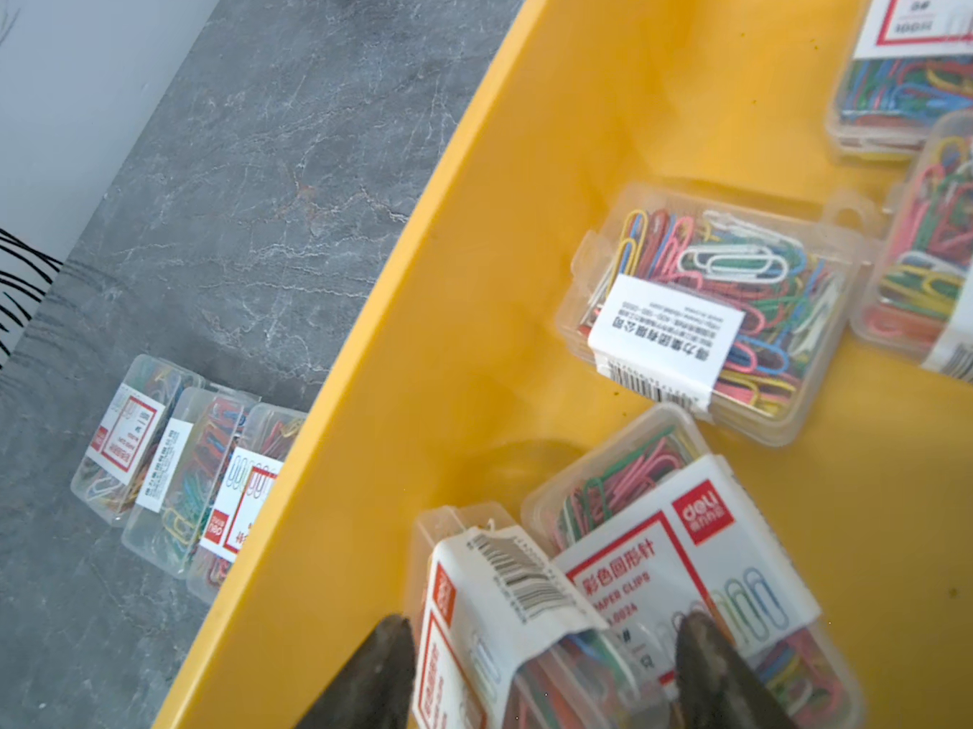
In this shot, the vertical image direction of the tipped case @ (511, 649) with respect to the box @ (714, 313) is down.
direction to move the box @ (714, 313) to reach the tipped case @ (511, 649), left or right: left
